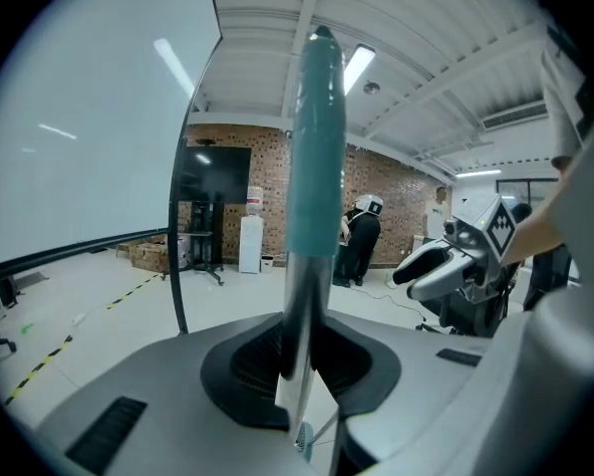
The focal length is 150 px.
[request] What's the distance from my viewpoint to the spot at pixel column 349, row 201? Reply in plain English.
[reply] The spot at pixel column 349, row 201 is at a depth of 2.67 m.
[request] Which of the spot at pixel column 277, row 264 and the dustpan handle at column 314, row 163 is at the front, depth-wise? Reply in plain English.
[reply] In the depth comparison of the spot at pixel column 277, row 264 and the dustpan handle at column 314, row 163, the closer one is the dustpan handle at column 314, row 163.
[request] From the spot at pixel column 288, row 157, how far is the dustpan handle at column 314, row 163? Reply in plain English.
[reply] The distance from the spot at pixel column 288, row 157 to the dustpan handle at column 314, row 163 is 2.65 m.
